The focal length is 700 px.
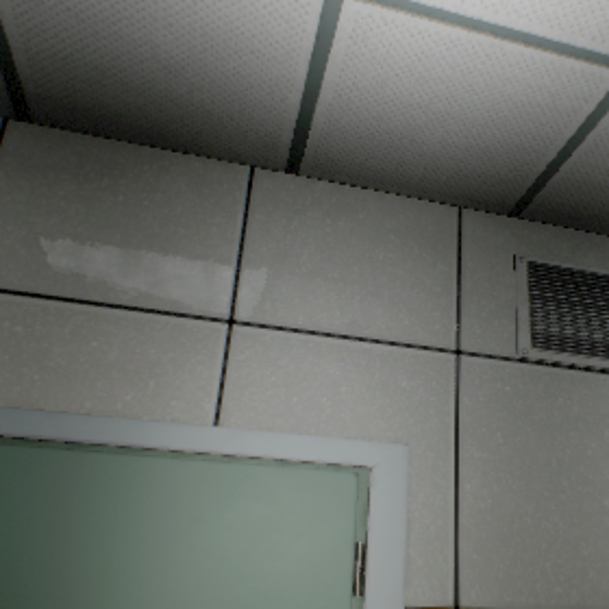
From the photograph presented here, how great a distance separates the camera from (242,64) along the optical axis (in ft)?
8.04

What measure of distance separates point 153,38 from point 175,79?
0.18 metres

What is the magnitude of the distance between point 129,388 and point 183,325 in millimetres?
300

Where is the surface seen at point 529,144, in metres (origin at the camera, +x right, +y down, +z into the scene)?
(0.88, -0.61, 2.62)

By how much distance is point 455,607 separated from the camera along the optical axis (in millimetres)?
2411

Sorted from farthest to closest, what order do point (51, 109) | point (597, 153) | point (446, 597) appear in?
point (51, 109), point (597, 153), point (446, 597)

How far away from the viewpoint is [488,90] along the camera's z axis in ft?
7.84

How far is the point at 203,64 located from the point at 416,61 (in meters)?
0.71

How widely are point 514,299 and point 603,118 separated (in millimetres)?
853

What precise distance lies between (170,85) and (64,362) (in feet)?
3.38

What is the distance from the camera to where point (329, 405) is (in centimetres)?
265

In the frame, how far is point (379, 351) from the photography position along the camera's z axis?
9.07 ft

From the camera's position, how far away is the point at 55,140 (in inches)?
115

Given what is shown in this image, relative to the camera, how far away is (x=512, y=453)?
2672 millimetres

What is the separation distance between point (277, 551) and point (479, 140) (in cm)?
169

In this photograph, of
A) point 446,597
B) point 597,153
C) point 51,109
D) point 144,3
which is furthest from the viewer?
point 51,109

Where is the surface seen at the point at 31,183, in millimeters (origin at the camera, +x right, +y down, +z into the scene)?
(-974, -434, 2829)

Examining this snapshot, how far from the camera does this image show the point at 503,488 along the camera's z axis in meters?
2.61

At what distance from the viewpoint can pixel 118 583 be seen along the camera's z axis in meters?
2.31

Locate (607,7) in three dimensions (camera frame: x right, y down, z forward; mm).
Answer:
(913, -881, 2006)

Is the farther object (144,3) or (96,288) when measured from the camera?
(96,288)

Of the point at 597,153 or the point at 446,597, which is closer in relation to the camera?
the point at 446,597
